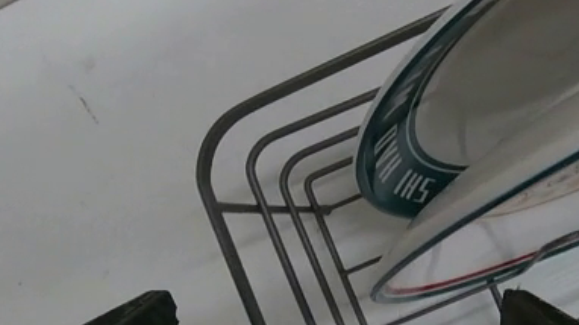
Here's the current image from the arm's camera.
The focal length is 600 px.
What lateral correction lines the TCP up with the dish rack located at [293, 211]? [cm]
2.4 left

Distance from the jaw tips to the dish rack along the approach axis? [cm]
11.2

